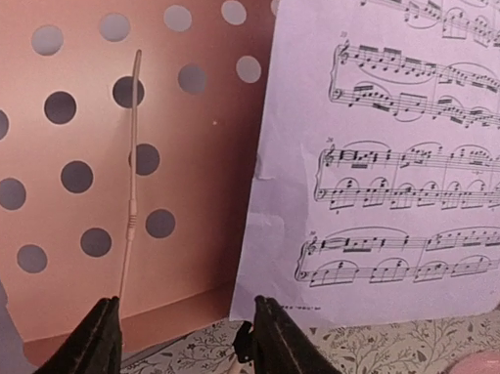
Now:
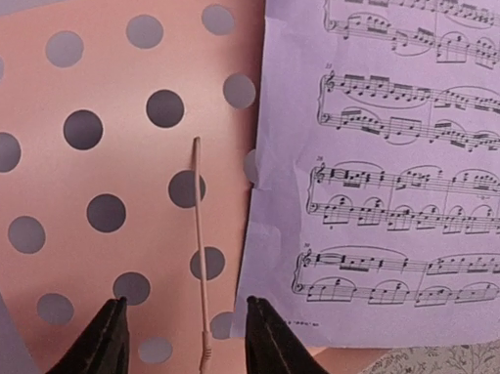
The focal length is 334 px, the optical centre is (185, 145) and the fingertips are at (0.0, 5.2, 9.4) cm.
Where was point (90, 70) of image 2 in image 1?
[76, 9]
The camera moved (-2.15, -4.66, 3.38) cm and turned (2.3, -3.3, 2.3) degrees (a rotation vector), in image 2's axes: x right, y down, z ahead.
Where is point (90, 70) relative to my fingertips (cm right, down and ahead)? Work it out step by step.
Match in image 1: (76, 9)
Lens distortion: too large to triangulate
Depth by eye ≈ 16.1 cm
Right of the camera ≈ -4.8 cm
Down from the camera ≈ -3.8 cm
Offset = (right, down, depth) − fingertips = (-4.8, -3.8, 16.1) − (0.0, 5.2, 9.4) = (-4.8, -9.0, 6.7) cm
Between the fingers? no
